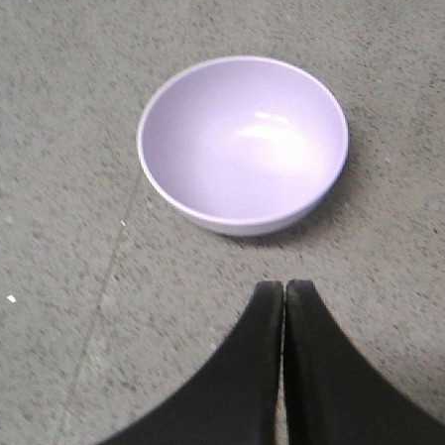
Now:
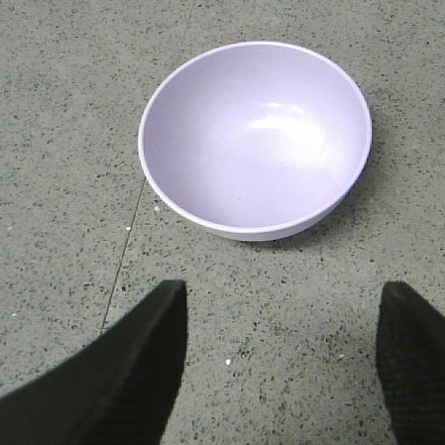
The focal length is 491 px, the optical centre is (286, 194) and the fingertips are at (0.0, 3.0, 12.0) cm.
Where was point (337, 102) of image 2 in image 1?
[318, 116]
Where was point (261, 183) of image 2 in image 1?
[247, 185]
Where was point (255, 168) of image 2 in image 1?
[242, 172]
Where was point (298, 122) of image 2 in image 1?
[283, 132]
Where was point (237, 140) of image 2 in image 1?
[227, 145]
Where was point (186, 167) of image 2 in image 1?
[180, 167]
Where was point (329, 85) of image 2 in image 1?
[312, 101]
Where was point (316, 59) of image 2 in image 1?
[301, 77]
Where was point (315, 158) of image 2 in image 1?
[296, 164]
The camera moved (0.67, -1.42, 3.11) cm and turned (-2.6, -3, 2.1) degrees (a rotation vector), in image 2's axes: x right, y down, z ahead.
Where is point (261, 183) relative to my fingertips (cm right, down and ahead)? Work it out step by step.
In image 1: (247, 185)
Lens distortion: small
With the camera's turn undone = (247, 185) rotated by (2.6, 3, -2.1) degrees = (272, 164)
Shift in y = 164 - 183 = -19 px
Pixels from centre = 164 - 194 = -30 px
Depth = (focal length * move down - pixels from centre * move ahead) / shift = (491 * (-1.42) - (-30) * 3.11) / (-19) = (-697.22 - (-93.3)) / (-19) = -603.92 / (-19) = 31.8 cm
Right of the camera = (x - centre x) * depth / focal length = (261 - 286) * 31.8 / 491 = -1.6 cm
Down from the camera = (y - centre y) * depth / focal length = (183 - 194) * 31.8 / 491 = -0.7 cm
Offset = (right, down, depth) - fingertips = (-1.6, -0.7, 31.8) - (0.0, 3.0, 12.0) = (-1.6, -3.7, 19.8) cm
Between the fingers? no
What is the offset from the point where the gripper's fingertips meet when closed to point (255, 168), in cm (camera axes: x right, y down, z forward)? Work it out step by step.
In image 1: (242, 172)
Lens distortion: small
With the camera's turn undone = (242, 172) rotated by (2.6, 3, -2.1) degrees = (267, 151)
Shift in y = 151 - 168 = -17 px
Pixels from centre = 151 - 194 = -43 px
Depth = (focal length * move down - pixels from centre * move ahead) / shift = (491 * (-1.42) - (-43) * 3.11) / (-17) = (-697.22 - (-133.73)) / (-17) = -563.49 / (-17) = 33.1 cm
Right of the camera = (x - centre x) * depth / focal length = (255 - 286) * 33.1 / 491 = -2.1 cm
Down from the camera = (y - centre y) * depth / focal length = (168 - 194) * 33.1 / 491 = -1.8 cm
Offset = (right, down, depth) - fingertips = (-2.1, -1.8, 33.1) - (0.0, 3.0, 12.0) = (-2.1, -4.8, 21.1) cm
Between the fingers? no
